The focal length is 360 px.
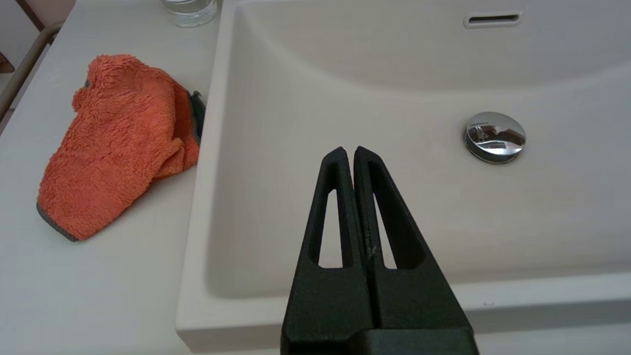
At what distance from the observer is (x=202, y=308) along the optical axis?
21.7 cm

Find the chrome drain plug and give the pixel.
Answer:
[494,135]

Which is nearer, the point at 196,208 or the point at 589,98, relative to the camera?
the point at 196,208

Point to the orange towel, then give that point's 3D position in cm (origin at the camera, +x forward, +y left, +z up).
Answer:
(111, 143), at (29.5, 16.6, 2.8)

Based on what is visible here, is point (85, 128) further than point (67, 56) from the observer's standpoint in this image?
No

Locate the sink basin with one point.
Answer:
(351, 98)

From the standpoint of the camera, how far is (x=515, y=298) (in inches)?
7.94

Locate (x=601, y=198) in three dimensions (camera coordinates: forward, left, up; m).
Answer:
(0.364, -0.293, -0.022)

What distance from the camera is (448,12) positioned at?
413 mm

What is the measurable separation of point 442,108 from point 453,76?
4.5cm

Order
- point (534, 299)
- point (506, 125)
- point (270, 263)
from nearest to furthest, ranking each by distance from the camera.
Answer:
point (534, 299)
point (270, 263)
point (506, 125)

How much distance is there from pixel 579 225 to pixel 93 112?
451mm

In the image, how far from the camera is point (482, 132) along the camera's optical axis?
1.375 ft

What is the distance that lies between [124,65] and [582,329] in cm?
39.8

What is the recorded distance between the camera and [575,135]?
413 millimetres

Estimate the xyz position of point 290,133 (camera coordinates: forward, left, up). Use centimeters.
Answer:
(39.2, 2.7, 4.7)

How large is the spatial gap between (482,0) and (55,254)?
498 millimetres

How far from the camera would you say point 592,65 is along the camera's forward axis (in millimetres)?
446

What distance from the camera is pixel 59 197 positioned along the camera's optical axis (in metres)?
0.30

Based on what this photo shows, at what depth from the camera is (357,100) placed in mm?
457
